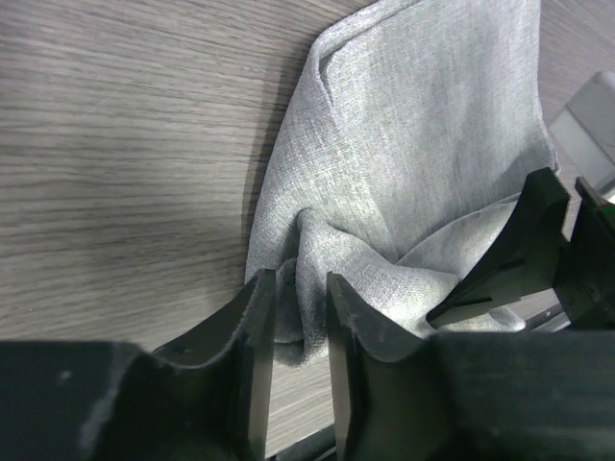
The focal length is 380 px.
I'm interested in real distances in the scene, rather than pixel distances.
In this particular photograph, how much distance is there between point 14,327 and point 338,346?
0.328 feet

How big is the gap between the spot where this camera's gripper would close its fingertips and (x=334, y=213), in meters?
0.038

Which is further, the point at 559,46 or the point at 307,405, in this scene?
the point at 559,46

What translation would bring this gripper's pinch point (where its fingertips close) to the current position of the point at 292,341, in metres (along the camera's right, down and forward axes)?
(-0.003, 0.028, 0.012)

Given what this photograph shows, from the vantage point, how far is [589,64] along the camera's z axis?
332 millimetres

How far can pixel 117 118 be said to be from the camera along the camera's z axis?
0.385ft

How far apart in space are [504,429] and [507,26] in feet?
0.911

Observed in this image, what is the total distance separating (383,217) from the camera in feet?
0.683

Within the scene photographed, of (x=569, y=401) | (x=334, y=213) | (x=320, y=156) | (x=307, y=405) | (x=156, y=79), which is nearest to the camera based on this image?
(x=569, y=401)

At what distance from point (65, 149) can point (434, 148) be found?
0.608ft

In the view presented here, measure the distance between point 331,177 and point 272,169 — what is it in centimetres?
2.5

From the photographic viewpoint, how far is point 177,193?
0.135 m

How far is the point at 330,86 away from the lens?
0.163m

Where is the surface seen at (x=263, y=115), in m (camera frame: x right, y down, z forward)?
(-0.018, -0.046, 0.148)

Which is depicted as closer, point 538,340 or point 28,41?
point 538,340

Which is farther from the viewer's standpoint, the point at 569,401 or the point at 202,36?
the point at 202,36

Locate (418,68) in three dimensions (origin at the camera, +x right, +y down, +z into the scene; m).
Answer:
(0.057, -0.086, 0.196)

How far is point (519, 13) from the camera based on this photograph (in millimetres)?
240

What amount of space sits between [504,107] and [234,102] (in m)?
0.206

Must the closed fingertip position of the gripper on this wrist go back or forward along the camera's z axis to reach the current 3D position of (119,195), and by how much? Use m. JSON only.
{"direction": "back", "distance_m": 0.026}

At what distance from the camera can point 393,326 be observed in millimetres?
89

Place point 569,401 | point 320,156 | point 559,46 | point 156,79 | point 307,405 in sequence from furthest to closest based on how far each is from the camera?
1. point 559,46
2. point 307,405
3. point 320,156
4. point 156,79
5. point 569,401

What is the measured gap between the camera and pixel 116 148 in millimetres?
119

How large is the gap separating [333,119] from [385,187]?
0.070 m

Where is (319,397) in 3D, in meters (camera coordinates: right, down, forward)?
(0.006, 0.096, 0.219)

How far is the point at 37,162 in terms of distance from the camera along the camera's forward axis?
0.108 meters

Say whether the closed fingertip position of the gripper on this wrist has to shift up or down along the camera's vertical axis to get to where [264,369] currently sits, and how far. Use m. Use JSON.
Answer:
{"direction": "down", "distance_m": 0.021}
